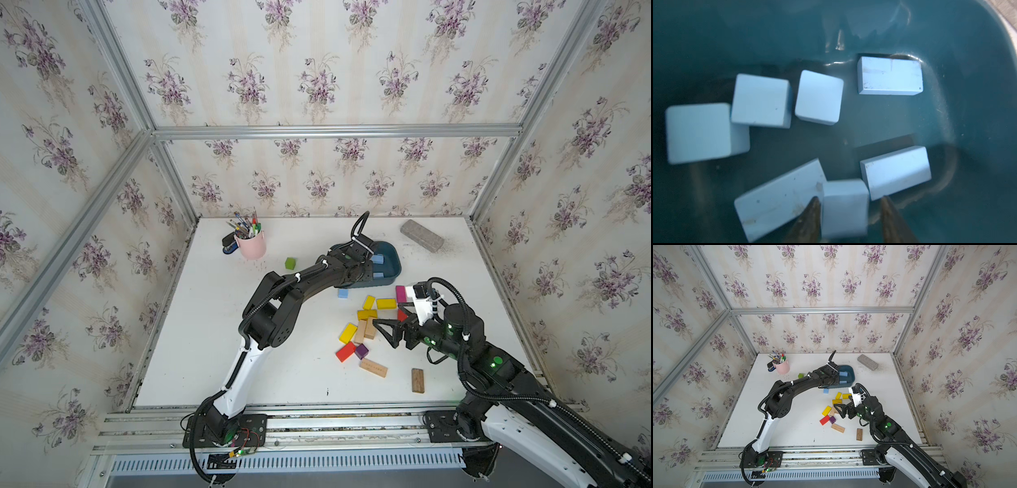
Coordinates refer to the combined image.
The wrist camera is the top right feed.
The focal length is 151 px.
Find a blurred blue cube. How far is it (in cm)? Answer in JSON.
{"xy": [844, 207], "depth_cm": 9.6}
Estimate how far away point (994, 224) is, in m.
0.103
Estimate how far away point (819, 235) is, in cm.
11.0
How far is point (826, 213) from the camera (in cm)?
9.4
